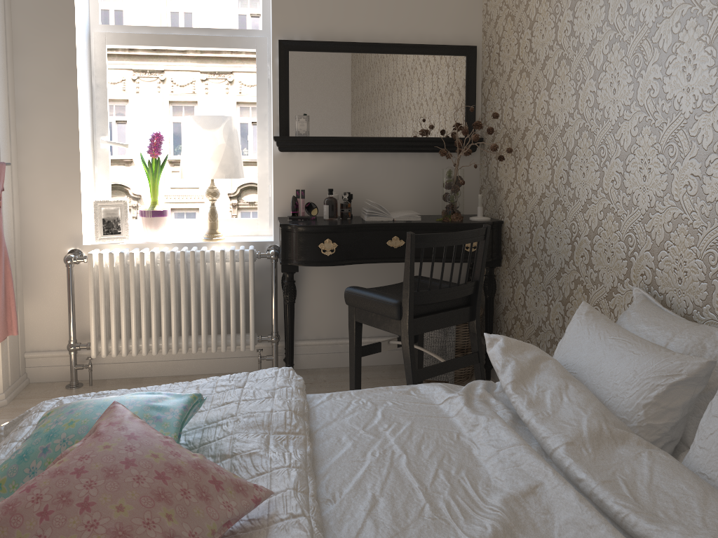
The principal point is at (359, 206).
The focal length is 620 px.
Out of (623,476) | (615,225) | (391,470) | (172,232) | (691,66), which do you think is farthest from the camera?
(172,232)

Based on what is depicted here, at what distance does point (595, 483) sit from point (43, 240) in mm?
2807

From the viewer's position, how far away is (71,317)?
302 centimetres

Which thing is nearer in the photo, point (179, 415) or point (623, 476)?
point (623, 476)

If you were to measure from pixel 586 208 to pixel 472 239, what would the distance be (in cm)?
45

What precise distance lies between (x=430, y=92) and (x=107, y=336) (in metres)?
2.07

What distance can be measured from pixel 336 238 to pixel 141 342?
110 centimetres

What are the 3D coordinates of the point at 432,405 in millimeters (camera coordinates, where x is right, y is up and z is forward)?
(193, -526, 1632)

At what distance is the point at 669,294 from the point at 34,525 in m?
1.68

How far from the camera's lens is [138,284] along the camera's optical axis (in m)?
3.09

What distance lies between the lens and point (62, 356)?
3.13m

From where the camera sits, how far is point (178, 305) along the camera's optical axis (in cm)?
313

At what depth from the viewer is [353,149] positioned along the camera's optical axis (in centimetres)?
325

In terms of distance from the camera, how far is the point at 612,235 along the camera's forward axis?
2.12 meters

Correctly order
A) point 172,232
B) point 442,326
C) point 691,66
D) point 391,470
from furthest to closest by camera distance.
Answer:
point 172,232 > point 442,326 > point 691,66 > point 391,470

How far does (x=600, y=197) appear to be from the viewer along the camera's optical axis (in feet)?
7.19

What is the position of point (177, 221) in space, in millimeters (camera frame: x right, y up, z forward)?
(-998, -79, 3407)

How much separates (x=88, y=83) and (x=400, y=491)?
2794mm

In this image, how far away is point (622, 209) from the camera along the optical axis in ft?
6.75

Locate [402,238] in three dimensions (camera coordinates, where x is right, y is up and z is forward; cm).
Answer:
(21, -15, 297)

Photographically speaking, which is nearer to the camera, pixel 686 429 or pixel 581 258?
pixel 686 429

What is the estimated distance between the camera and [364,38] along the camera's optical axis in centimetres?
324

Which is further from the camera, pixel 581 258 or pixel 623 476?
pixel 581 258
